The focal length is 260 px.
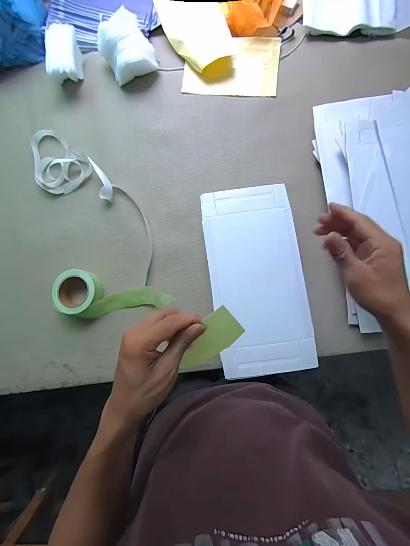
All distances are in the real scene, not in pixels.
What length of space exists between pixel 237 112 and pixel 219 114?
0.172 ft

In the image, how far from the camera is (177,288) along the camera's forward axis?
0.69m

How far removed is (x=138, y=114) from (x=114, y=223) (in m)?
0.33

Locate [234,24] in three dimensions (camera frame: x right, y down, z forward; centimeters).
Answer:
(8.3, -70.3, 71.6)

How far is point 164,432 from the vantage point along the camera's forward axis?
43.4 centimetres

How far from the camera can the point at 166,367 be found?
0.857 feet

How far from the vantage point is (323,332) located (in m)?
0.65

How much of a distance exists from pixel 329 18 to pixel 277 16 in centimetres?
14.4

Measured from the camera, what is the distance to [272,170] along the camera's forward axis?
0.71 meters

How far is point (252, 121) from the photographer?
722 mm

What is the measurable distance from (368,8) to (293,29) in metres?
0.20

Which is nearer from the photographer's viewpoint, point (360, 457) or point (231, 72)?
point (231, 72)

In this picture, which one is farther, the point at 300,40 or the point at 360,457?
the point at 360,457

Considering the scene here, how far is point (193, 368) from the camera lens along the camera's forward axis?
66.7cm

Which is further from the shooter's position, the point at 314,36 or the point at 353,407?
the point at 353,407

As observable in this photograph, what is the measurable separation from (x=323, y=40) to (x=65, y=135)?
0.79m

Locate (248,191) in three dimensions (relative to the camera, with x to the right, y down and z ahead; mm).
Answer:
(102, -192, 604)

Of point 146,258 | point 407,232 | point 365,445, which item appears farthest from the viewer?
point 365,445

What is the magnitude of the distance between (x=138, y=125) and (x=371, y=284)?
72.9 centimetres

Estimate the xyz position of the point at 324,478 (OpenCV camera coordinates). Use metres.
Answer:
(0.123, 0.211, 0.269)

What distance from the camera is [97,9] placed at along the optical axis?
752 mm

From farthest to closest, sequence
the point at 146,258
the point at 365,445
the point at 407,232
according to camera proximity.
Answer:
the point at 365,445
the point at 146,258
the point at 407,232

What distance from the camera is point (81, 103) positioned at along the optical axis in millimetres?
759
